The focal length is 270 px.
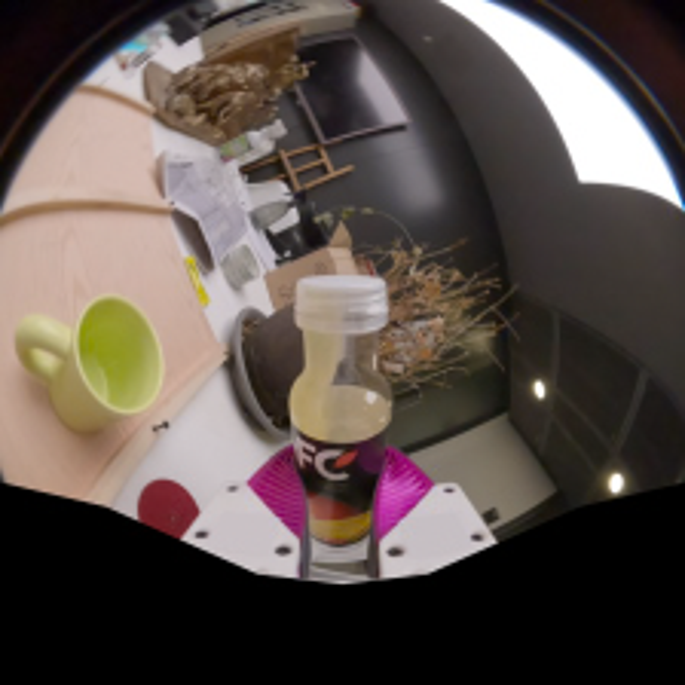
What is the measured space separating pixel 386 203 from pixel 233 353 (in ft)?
7.636

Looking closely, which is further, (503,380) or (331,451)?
(503,380)

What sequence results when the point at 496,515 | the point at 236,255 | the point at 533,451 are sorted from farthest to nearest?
the point at 533,451 > the point at 496,515 > the point at 236,255

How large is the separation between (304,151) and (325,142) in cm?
21.8

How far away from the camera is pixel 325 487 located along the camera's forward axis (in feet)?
0.353

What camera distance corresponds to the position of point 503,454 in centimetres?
308.9

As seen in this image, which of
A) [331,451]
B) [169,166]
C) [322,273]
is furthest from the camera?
[322,273]

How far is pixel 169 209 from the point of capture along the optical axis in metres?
0.327

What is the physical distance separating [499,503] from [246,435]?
3.558 m

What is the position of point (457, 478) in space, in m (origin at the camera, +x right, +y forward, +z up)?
(1.567, 3.110, -1.909)

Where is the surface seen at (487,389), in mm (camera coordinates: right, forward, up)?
(2062, 3405, -702)

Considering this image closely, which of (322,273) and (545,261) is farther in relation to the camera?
(545,261)

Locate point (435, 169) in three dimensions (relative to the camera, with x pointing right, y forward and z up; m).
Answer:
(0.902, 2.120, 1.689)

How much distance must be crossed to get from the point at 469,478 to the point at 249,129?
4.111 meters

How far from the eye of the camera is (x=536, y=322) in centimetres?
235.0

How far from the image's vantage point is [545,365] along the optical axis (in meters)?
2.358

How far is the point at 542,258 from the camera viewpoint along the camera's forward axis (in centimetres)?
184.5

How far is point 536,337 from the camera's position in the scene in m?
2.425

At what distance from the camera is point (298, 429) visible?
10.2cm

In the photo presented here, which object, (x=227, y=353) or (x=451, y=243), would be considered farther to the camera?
(x=451, y=243)

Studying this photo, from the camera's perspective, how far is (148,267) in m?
0.274

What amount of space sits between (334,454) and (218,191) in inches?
28.48

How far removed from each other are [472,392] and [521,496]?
1704mm
